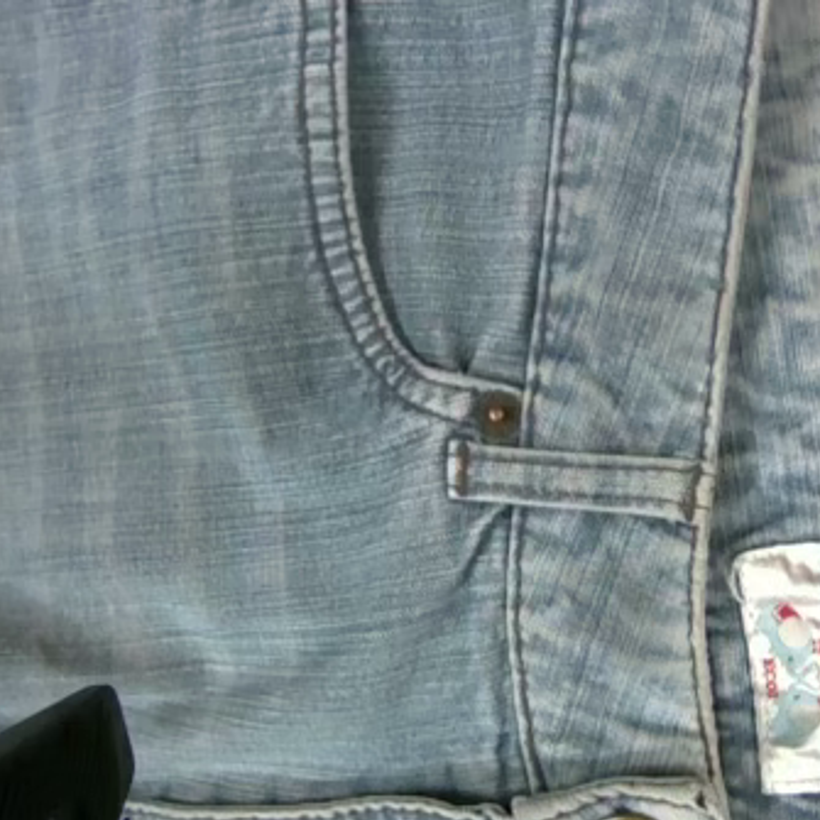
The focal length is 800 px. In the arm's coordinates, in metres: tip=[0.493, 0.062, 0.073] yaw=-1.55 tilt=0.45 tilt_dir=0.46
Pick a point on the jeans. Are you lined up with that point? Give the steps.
Jeans: pixel (307, 351)
Going straight down, the gripper lands at: (602, 591)
Gap right in the image: about -0.071 m
Gap up in the image: about 0.053 m
Image right, in the arm's axes = (cos(yaw), sin(yaw)) = (cos(-1.55), sin(-1.55)) = (0.021, -1.000)
Image up, in the arm's axes = (-sin(yaw), cos(yaw)) = (1.000, 0.021)
Move = gap right * image right + gap up * image up = -0.071 * (0.021, -1.000) + 0.053 * (1.000, 0.021) = (0.052, 0.072) m
Target = tip + move = (0.493, 0.062) + (0.052, 0.072) = (0.545, 0.134) m
Length of the move = sqrt(0.052^2 + 0.072^2) = 0.089 m
Lined up (within 0.02 m)? 0.089 >= 0.02, so no
